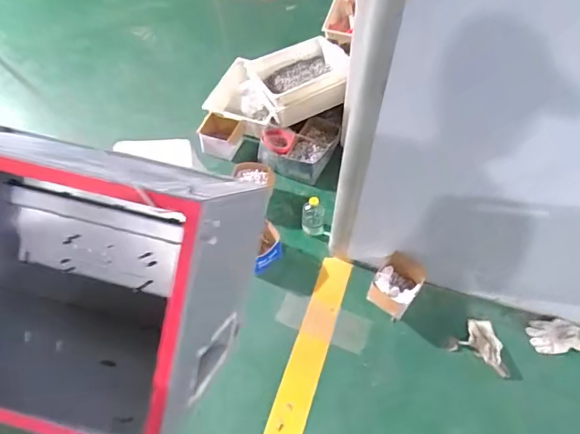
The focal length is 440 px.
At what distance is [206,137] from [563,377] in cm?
146.6

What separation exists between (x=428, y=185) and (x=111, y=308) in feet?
2.83

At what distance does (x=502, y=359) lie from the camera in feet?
4.42

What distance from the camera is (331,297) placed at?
1450 mm

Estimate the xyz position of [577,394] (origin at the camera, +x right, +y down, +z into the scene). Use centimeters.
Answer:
(88.4, 54.8, 129.4)

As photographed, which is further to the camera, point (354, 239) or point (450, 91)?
point (354, 239)

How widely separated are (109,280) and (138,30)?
6.008 ft

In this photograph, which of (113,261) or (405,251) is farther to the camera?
(405,251)

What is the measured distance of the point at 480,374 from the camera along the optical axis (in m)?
1.32

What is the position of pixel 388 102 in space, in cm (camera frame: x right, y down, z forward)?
(23.3, -26.9, 101.3)

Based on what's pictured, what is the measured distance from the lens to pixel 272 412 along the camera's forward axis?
1240 millimetres

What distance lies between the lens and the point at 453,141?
1089 millimetres

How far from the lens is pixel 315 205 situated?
1.51 m

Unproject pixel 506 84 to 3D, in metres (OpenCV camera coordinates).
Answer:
(0.489, -0.300, 0.956)

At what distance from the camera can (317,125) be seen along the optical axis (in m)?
1.76

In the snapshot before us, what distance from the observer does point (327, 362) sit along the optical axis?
4.462 feet

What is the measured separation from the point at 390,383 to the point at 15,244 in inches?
40.38

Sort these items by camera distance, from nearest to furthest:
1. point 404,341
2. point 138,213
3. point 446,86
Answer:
point 138,213
point 446,86
point 404,341

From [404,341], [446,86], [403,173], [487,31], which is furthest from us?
[404,341]

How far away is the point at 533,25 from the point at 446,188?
1.530 ft

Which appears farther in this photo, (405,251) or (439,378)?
(405,251)

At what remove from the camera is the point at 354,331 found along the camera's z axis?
138.8 cm

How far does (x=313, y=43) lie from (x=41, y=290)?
151.0cm
